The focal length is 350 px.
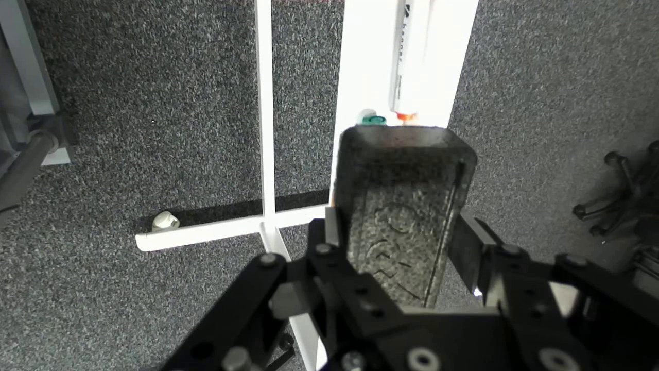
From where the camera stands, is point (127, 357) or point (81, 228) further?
point (127, 357)

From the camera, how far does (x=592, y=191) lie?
1970 millimetres

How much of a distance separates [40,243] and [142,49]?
64.6 cm

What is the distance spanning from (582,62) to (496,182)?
0.587 metres

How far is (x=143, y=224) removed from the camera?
43.62 inches

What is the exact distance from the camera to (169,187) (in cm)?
107.8

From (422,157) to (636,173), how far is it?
8.426ft

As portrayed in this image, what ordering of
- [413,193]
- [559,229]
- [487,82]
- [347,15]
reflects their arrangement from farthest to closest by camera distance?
1. [559,229]
2. [487,82]
3. [347,15]
4. [413,193]

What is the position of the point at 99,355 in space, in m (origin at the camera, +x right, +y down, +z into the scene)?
(-0.830, 0.628, 1.300)

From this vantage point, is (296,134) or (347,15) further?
(296,134)

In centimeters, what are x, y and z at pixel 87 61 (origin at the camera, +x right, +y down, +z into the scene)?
(-57.0, -29.7, 84.9)

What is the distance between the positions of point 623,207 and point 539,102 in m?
1.087

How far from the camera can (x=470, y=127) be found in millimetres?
1403

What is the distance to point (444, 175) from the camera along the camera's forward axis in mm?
136

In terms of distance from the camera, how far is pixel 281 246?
1048 millimetres

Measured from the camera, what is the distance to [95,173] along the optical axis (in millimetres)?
982

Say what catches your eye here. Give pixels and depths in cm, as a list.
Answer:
- black rectangular block (402, 221): 14.2 cm

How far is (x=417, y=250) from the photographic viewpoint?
14.8cm
